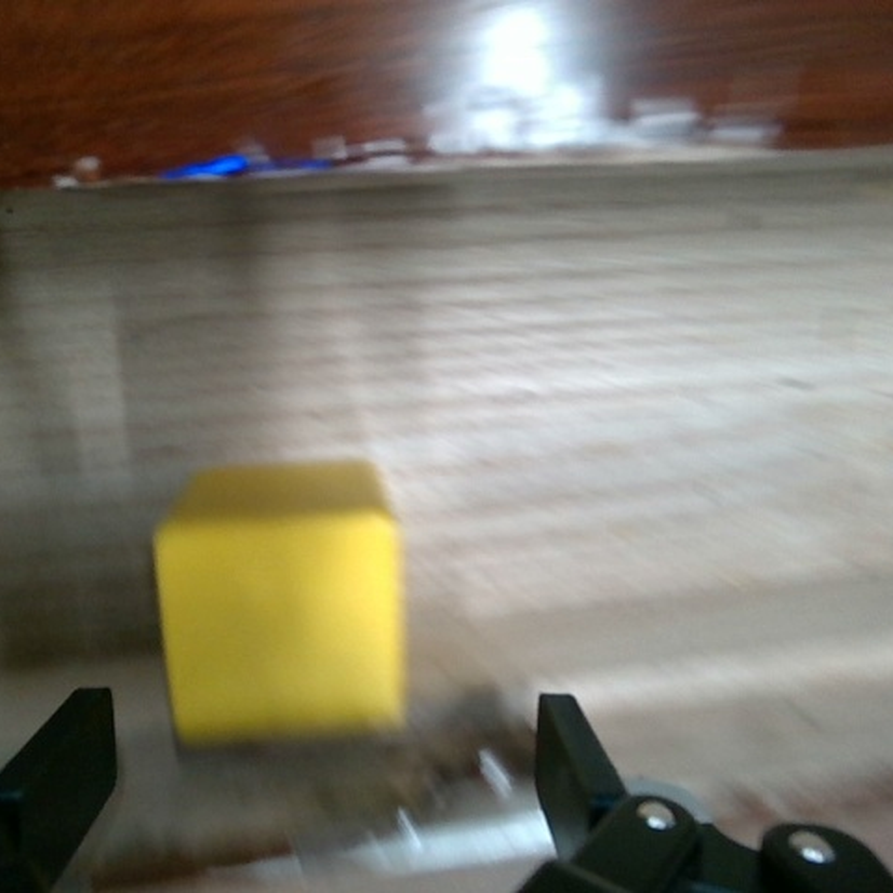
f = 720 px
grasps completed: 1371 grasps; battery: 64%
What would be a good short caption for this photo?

Yellow block near a black gripper

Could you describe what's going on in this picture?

A yellow block sits on a pale, streaky wood-look surface, with black gripper jaws reaching in from the bottom edge. A dark reddish-brown glossy surface runs along the top, with a bright glare and a touch of blue. The whole view is rather blurry.

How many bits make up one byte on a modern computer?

Eight bits

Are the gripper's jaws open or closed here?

The jaws are open, with a wide gap between them.

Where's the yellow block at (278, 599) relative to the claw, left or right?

In the photo, the yellow block at (278, 599) is found to the left of the gripper.

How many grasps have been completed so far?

1371 grasps

